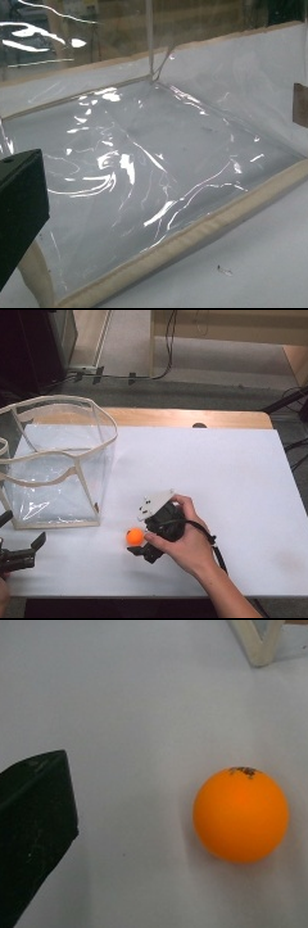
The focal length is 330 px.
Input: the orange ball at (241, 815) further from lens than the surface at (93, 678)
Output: No.
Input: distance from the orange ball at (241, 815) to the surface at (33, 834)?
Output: 3.0 inches.
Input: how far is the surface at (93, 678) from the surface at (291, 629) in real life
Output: 5.0 inches.
